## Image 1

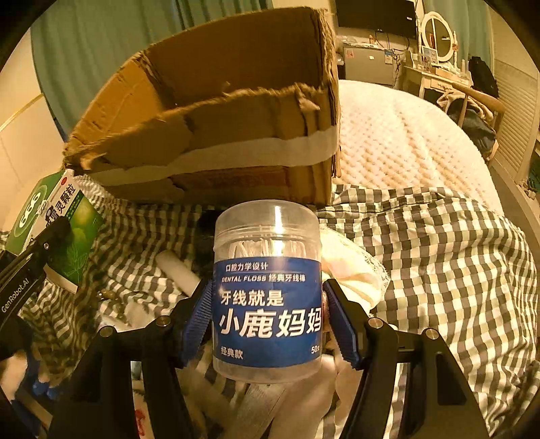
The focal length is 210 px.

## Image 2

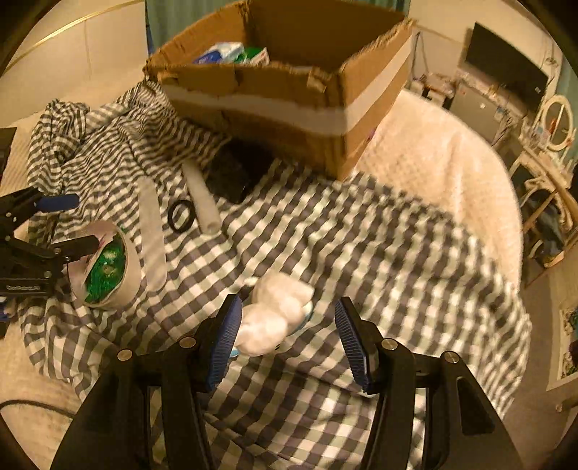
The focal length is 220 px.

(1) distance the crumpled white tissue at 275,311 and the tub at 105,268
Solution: 6.0 inches
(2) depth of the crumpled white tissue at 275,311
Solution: 5.5 inches
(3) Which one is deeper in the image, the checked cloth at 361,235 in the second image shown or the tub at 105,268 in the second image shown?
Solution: The checked cloth
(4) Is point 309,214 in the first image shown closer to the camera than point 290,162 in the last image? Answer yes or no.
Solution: Yes
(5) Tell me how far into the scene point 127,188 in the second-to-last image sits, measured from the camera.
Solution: 7.3 inches
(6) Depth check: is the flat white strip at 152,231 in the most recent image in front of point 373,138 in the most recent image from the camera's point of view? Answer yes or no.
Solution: Yes
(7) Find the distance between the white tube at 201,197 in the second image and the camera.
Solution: 8.5 inches
